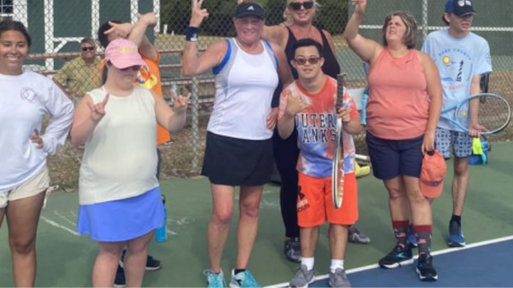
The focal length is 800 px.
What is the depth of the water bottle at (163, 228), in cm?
528.9
